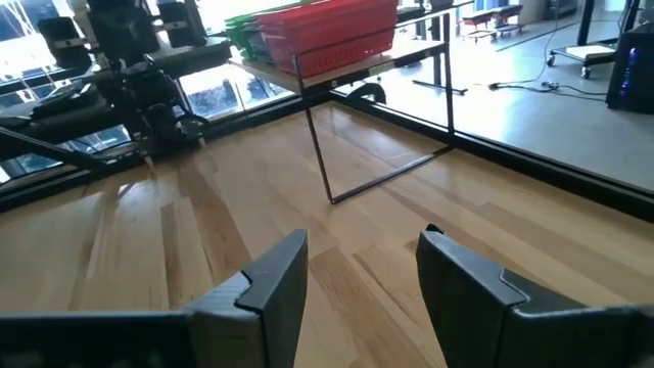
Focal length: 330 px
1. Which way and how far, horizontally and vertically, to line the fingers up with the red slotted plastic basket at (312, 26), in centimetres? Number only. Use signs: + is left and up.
[+3.3, +8.9]
